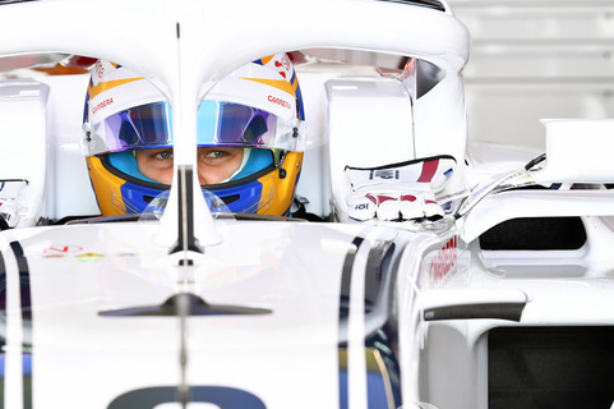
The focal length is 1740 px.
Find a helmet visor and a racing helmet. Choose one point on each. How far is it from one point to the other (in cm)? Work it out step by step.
Helmet visor: pixel (208, 129), depth ≈ 207.3 cm
Racing helmet: pixel (218, 123), depth ≈ 207.3 cm
Gap in the image plane ≈ 1.4 cm
Depth gap = 207.3 - 207.3 = 0.0 cm
Distance = √(gap in the image plane² + depth gap²) = √(1.4² + 0.0²) = 1.4 cm
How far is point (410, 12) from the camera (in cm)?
190.6
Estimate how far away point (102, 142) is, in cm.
212.0
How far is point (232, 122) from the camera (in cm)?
207.9
